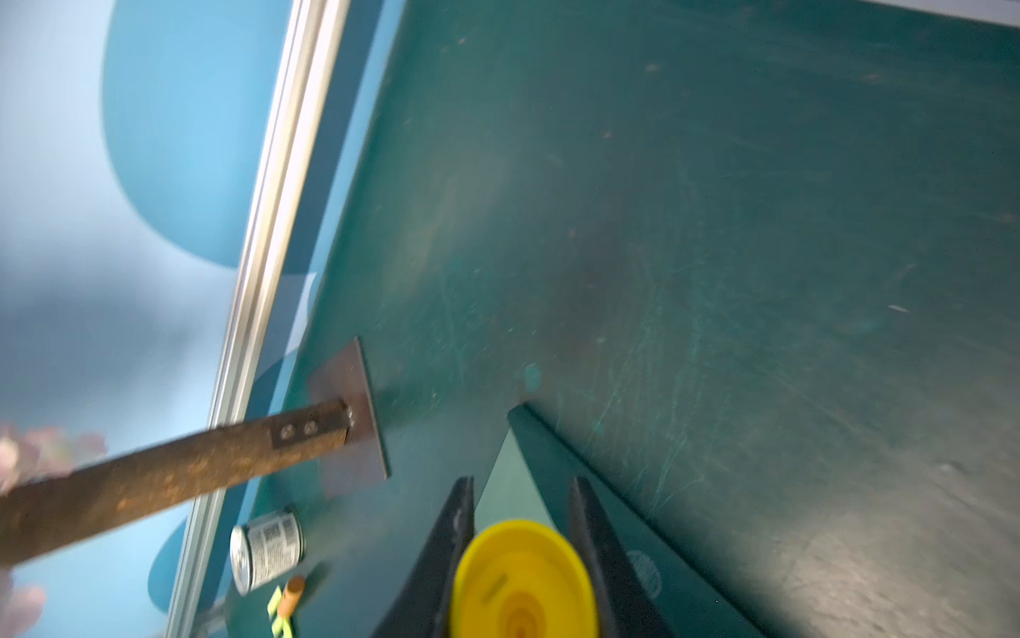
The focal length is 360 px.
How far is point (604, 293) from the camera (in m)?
0.222
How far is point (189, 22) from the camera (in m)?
0.295
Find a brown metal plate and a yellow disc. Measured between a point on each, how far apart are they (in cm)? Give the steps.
Brown metal plate: at (352, 468), depth ~ 40.6 cm
Yellow disc: at (522, 586), depth ~ 6.9 cm
Difference across the image ~ 22.3 cm
Depth difference = 40.6 - 6.9 = 33.7 cm
Total distance = sqrt(difference across the image**2 + depth difference**2) = sqrt(22.3**2 + 33.7**2) = 40.4 cm
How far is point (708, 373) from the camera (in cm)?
18.6
